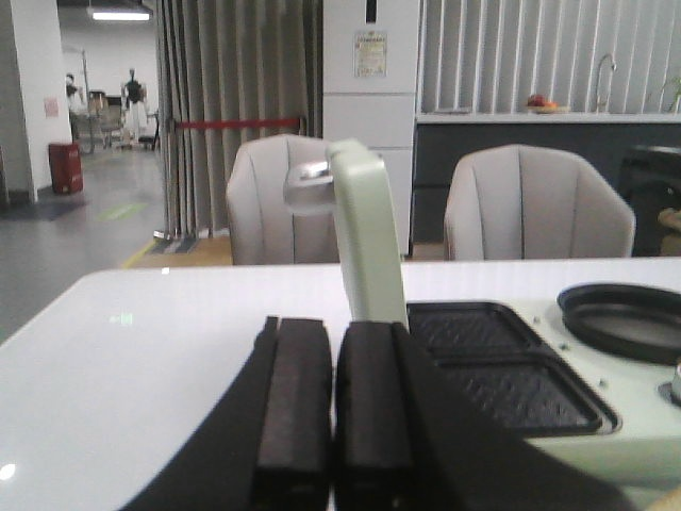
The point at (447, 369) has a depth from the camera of 457 mm.
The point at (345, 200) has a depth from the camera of 321 mm.
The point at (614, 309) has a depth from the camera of 585 mm.
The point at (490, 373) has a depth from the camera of 450 mm.
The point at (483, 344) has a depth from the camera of 503 mm.
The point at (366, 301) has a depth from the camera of 330 mm.
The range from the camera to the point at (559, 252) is 1392 mm.
